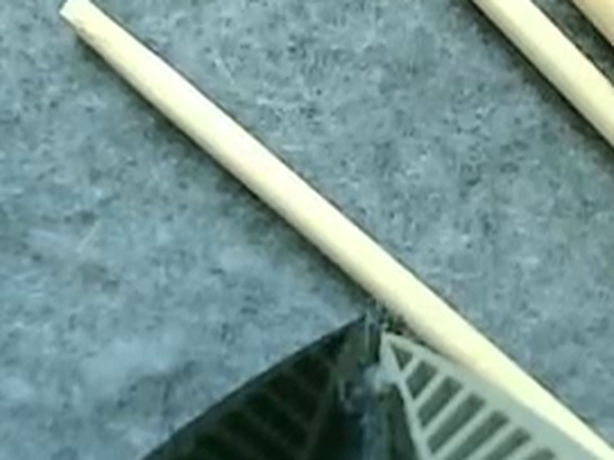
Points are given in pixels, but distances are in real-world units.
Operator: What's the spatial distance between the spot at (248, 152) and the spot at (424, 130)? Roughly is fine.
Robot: 1 in
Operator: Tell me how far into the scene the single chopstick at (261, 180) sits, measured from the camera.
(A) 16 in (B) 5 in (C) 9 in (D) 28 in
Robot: (B) 5 in
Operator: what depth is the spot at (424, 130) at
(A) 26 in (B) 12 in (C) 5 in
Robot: (C) 5 in
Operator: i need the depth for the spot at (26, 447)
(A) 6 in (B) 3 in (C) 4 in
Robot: (A) 6 in
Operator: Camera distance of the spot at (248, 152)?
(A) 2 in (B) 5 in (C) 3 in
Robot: (B) 5 in
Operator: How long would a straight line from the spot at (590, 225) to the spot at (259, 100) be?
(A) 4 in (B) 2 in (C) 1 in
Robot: (B) 2 in
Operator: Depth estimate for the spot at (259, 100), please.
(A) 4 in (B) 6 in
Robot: (B) 6 in
